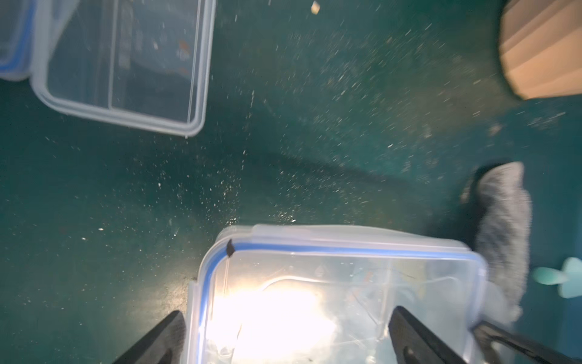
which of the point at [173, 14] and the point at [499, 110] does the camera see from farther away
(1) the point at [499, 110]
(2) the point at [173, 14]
1
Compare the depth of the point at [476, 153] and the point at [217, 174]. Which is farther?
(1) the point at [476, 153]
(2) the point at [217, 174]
1
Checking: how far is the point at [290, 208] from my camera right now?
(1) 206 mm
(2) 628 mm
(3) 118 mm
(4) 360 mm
1
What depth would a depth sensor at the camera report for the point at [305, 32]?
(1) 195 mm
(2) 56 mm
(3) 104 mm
1
